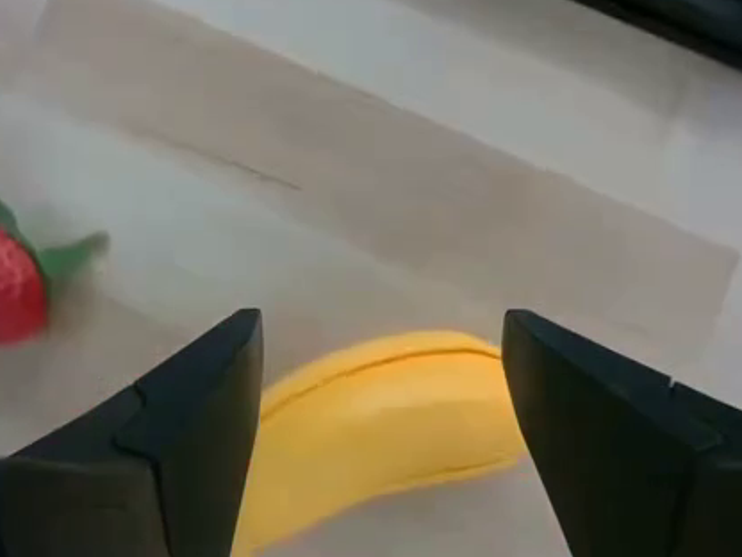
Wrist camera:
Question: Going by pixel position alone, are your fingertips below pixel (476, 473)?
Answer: no

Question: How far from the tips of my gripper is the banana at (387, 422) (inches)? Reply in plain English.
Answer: roughly 1.8 inches

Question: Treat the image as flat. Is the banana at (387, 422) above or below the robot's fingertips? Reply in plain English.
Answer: The banana at (387, 422) appears below the robot's fingertips in the image.

